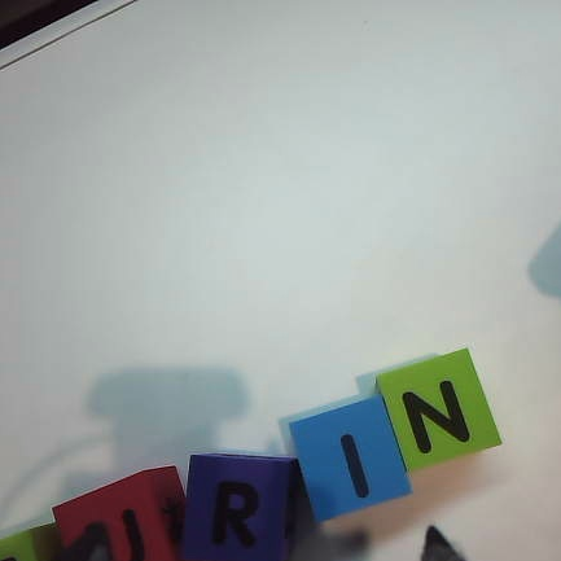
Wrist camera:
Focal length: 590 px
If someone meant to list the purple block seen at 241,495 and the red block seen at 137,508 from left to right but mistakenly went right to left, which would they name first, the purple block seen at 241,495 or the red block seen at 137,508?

the purple block

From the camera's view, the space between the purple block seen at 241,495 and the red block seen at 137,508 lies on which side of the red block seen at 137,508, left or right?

right

